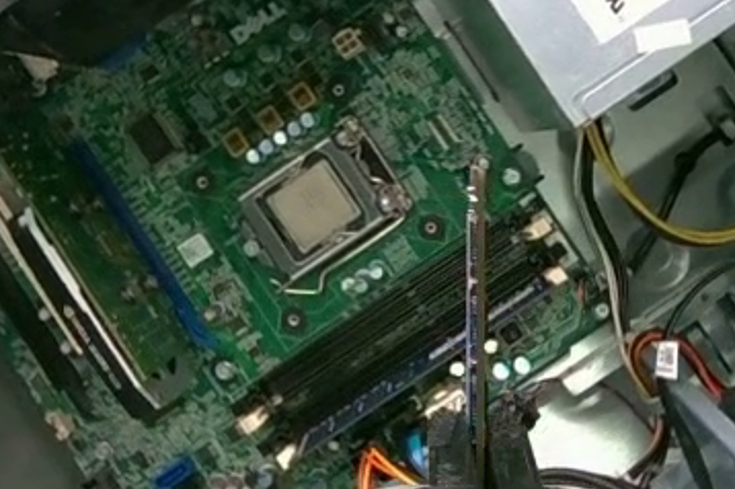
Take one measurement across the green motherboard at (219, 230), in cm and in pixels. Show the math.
Physical size ≈ 24.2 cm
Opposite edges: (9, 355), (465, 85)
Size in the image = √((465 - 9)² + (355 - 85)²) = 530 px
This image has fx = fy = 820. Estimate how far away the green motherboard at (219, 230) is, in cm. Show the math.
Depth = focal length × physical size / size in the image = 820 × 24.2 / 530 = 37.4 cm
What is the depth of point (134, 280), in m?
0.34
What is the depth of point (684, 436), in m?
0.30
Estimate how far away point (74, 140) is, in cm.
36.7
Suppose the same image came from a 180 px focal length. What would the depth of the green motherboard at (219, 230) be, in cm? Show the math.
Depth = focal length × physical size / size in the image = 180 × 24.2 / 530 = 8.2 cm
